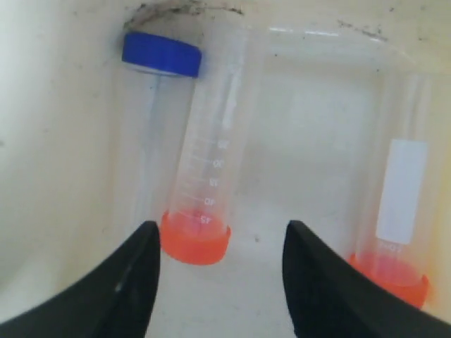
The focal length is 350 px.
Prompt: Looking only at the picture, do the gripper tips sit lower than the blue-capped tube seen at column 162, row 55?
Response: yes

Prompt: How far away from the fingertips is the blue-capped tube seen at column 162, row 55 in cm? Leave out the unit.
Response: 8

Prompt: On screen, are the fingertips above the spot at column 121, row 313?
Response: yes

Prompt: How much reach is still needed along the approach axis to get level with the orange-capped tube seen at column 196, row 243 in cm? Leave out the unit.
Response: 3

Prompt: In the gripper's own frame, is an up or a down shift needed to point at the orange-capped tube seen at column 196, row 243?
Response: down

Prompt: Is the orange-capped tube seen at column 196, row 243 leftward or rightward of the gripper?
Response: left

